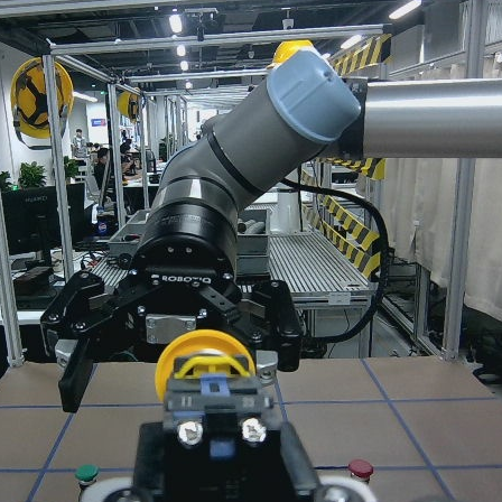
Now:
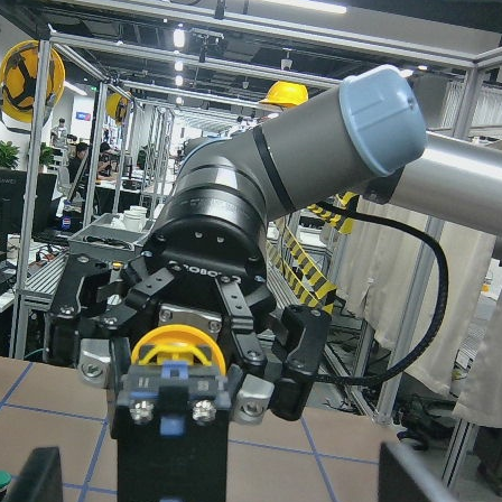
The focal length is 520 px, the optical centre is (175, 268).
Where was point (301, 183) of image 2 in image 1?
moved
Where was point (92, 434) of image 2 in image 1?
hidden
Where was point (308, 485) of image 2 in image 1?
[385, 432]
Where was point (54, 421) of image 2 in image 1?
[128, 413]
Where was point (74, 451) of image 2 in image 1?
hidden
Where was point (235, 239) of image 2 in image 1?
moved
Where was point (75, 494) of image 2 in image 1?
hidden
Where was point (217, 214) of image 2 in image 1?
moved
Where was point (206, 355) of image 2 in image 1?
moved
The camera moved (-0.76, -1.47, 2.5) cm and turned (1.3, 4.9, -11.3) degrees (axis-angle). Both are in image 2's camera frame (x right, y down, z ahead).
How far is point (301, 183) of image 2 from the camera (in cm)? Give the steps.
Same point in image 1: it moved, so can't triangulate
Depth ~ 38.5 cm
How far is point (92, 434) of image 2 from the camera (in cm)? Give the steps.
Same point in image 1: hidden, so can't triangulate
Depth ~ 111.9 cm
